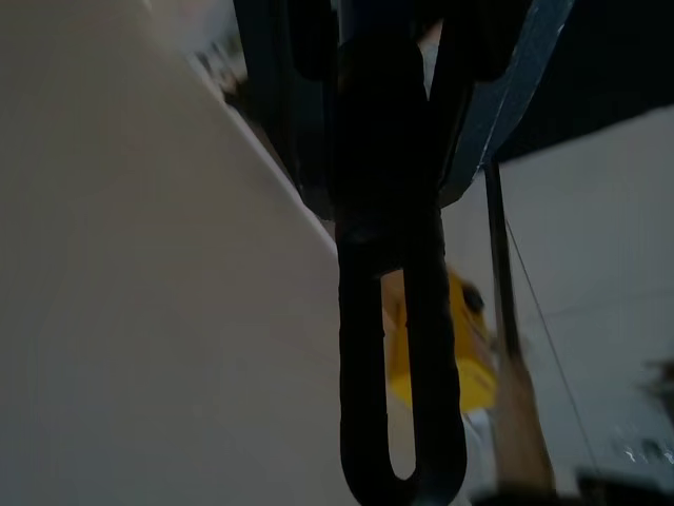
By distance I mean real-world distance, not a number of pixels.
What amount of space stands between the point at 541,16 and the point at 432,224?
0.117 ft

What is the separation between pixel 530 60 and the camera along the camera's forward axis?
6.1 centimetres

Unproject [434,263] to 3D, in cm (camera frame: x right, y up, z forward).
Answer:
(1.8, -0.3, 7.8)

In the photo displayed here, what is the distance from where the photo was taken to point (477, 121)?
6.9cm

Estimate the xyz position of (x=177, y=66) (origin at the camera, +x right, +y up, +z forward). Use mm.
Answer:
(-305, 345, 810)

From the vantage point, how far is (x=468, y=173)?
8.1 centimetres

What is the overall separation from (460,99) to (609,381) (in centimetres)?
96.6

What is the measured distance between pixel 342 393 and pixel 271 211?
806 millimetres

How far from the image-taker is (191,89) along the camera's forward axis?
2.680 ft

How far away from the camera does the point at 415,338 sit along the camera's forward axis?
76mm

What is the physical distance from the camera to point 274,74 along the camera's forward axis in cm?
6.4

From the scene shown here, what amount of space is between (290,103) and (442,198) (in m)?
0.04

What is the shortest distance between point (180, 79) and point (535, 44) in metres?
0.86

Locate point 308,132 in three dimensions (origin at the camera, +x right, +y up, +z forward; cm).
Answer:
(-0.5, 1.9, 7.1)

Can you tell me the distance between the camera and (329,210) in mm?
88

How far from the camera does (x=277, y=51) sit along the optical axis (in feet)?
0.20

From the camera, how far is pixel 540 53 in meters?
0.06
